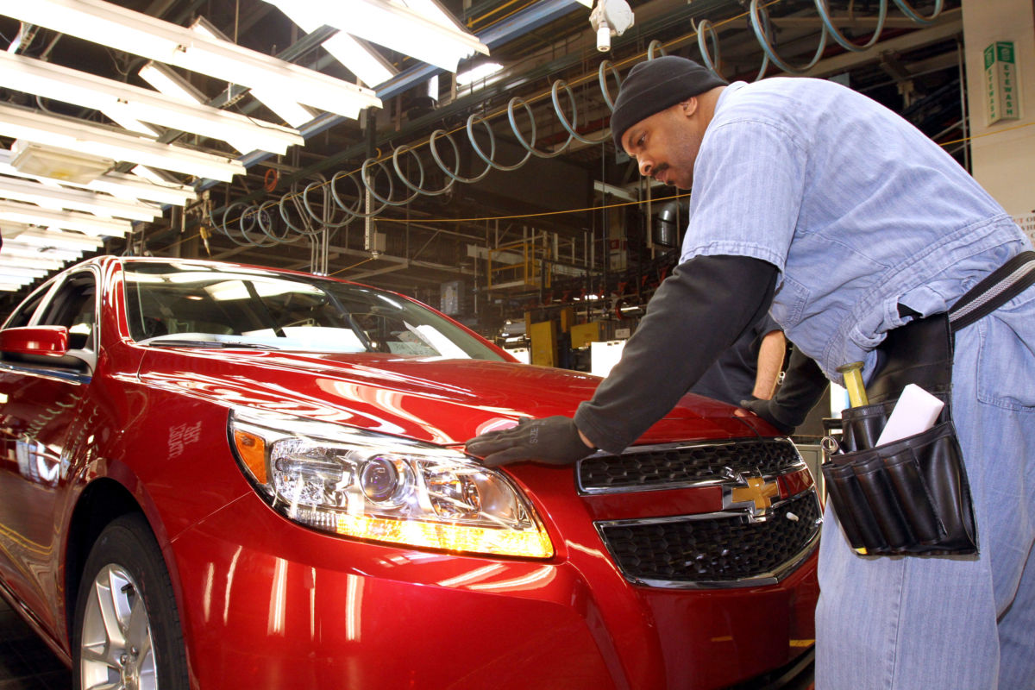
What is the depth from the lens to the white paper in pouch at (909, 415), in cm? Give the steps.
Edges: (913, 384), (878, 446)
Actual size across the view ≈ 9.9 cm
Size in pixels = √((913 − 878)² + (446 − 384)²) = 71 px
Focal length ≈ 740 px
Depth = focal length × actual size ÷ size in pixels = 740 × 9.9 ÷ 71 = 103.2 cm
